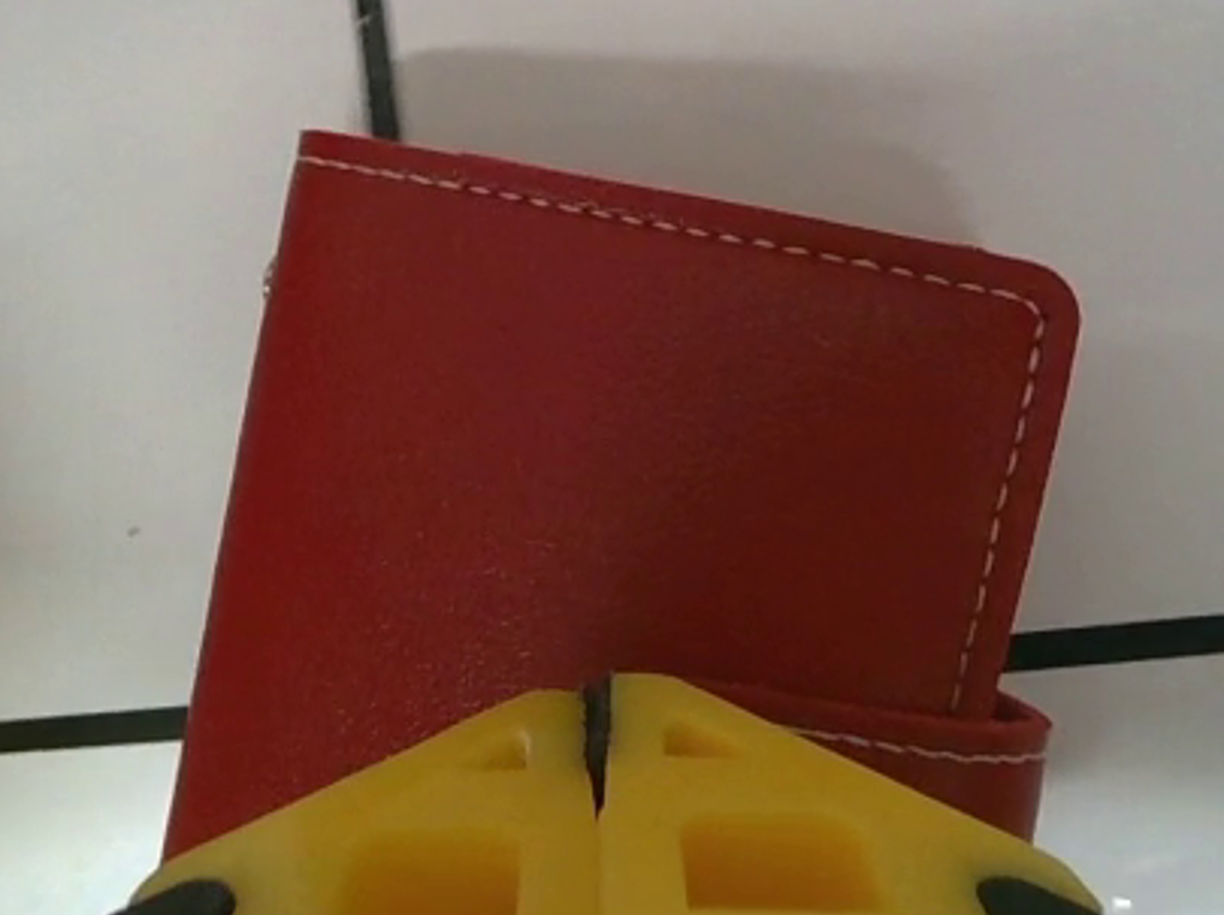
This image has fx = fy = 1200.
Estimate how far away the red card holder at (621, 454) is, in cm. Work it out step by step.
Actual size ≈ 7.4 cm
Edges: (231, 488), (1010, 611)
Size in the image = sqrt((1010 - 231)^2 + (611 - 488)^2) = 789 px
Distance = focal length * actual size / size in the image = 1200 * 7.4 / 789 = 11.3 cm
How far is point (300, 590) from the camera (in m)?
0.116
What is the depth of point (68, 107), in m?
0.141
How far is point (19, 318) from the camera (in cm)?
14.2
